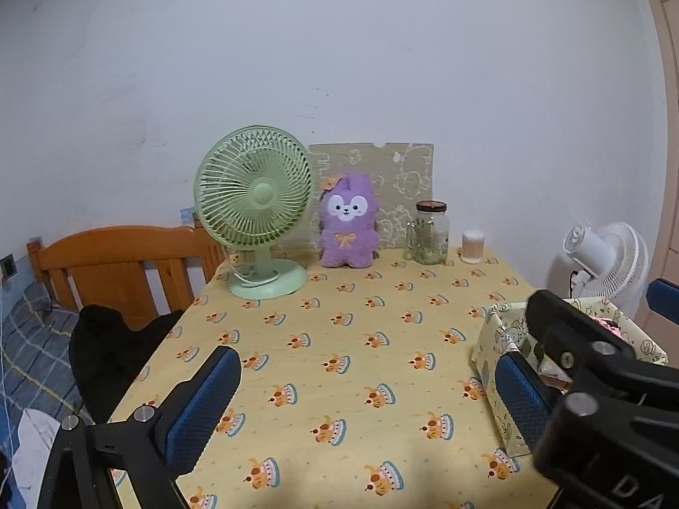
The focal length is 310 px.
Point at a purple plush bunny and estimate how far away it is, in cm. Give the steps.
Pixel: (350, 239)
Opposite edges: (348, 174), (348, 265)
Span in pixels = 265 - 174 = 91 px
Actual span ~ 22.1 cm
Distance from the camera = focal length * actual span / span in pixels = 310 * 22.1 / 91 = 75.3 cm
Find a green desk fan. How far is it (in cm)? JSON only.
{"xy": [252, 185], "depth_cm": 45.9}
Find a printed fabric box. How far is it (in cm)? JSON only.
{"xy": [505, 332], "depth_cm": 28.9}
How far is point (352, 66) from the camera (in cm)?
64.4
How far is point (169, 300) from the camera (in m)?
0.80
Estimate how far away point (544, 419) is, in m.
0.07
